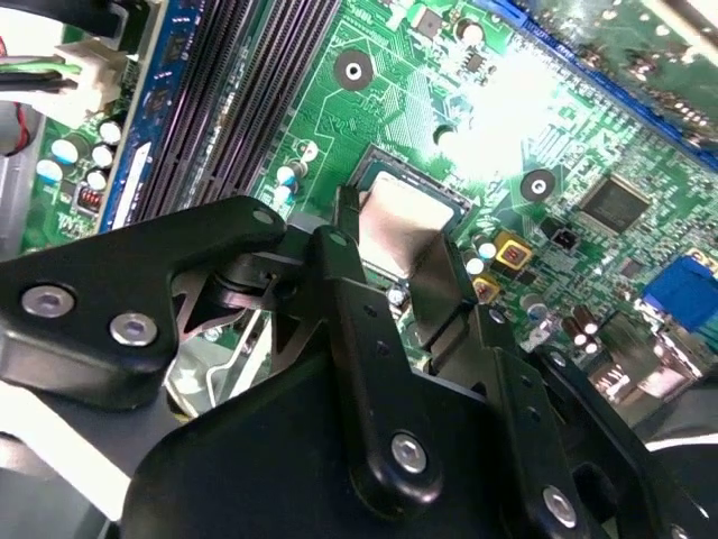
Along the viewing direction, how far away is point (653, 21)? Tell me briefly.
2.8 in or so.
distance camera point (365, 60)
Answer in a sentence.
Its depth is about 5.4 in.
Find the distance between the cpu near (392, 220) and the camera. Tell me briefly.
About 6.2 in.
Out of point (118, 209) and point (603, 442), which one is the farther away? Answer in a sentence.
That would be point (118, 209).
